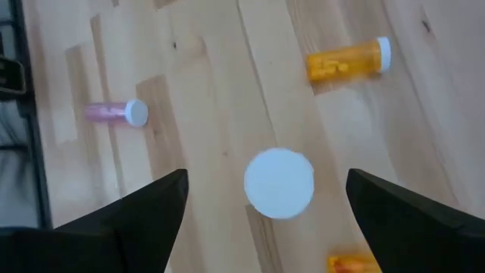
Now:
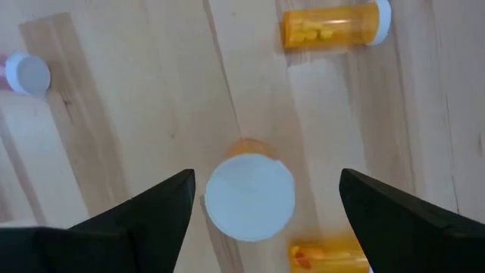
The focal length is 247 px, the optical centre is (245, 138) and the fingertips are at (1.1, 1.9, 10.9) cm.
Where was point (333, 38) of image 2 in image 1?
[350, 70]
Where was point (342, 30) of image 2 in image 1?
[356, 63]
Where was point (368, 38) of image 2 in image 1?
[376, 67]
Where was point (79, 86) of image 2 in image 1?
[165, 120]
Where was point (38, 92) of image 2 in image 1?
[139, 126]
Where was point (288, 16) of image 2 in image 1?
[308, 58]
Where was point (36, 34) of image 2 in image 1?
[143, 89]
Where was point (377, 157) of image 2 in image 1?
[405, 166]
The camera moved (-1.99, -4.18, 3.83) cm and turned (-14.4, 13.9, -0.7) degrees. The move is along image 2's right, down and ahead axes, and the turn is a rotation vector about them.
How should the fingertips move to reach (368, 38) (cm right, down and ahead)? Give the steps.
Same point in image 1: (376, 67)
Lens distortion: small
Without the rotation = (376, 67) rotated by (14.4, -13.9, 0.7) degrees = (317, 5)
Disparity in x = 317 - 368 = -51 px
Pixels from centre = 317 - 245 = 72 px
Depth = (focal length × move right - pixels from centre × move ahead) / disparity = (247 × (-1.99) - 72 × 3.83) / (-51) = (-491.53 - 275.76) / (-51) = -767.29 / (-51) = 15.0 cm
Right of the camera = (x - centre x) × depth / focal length = (368 - 245) × 15.0 / 247 = 7.5 cm
Down from the camera = (y - centre y) × depth / focal length = (38 - 138) × 15.0 / 247 = -6.1 cm
Offset = (right, down, depth) - fingertips = (7.5, -6.1, 15.0) - (1.1, 1.9, 10.9) = (6.4, -8.0, 4.1) cm
Between the fingers? no
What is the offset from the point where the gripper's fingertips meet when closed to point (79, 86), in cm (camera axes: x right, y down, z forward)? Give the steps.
Same point in image 1: (165, 120)
Lens distortion: small
Without the rotation = (165, 120) rotated by (14.4, -13.9, 0.7) degrees = (85, 47)
Disparity in y = 47 - 86 = -39 px
Pixels from centre = 47 - 138 = -91 px
Depth = (focal length × move down - pixels from centre × move ahead) / disparity = (247 × (-4.18) - (-91) × 3.83) / (-39) = (-1032.46 - (-348.53)) / (-39) = -683.93 / (-39) = 17.5 cm
Right of the camera = (x - centre x) × depth / focal length = (79 - 245) × 17.5 / 247 = -11.8 cm
Down from the camera = (y - centre y) × depth / focal length = (86 - 138) × 17.5 / 247 = -3.7 cm
Offset = (right, down, depth) - fingertips = (-11.8, -3.7, 17.5) - (1.1, 1.9, 10.9) = (-12.9, -5.6, 6.6) cm
Between the fingers? no
